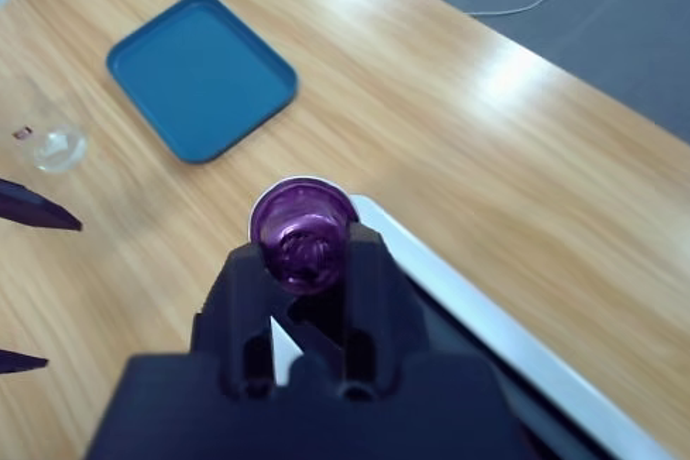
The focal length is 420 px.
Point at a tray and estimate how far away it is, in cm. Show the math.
Position in the image: (202, 74)
Edge pixels: (144, 118), (256, 34)
Span in pixels = √((256 − 144)² + (118 − 34)²) = 140 px
Physical span ≈ 17.0 cm
Distance from the camera = focal length × physical span ÷ span in pixels = 420 × 17.0 ÷ 140 = 51.0 cm
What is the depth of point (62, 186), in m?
0.483
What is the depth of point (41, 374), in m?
0.405
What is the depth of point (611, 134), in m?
0.397
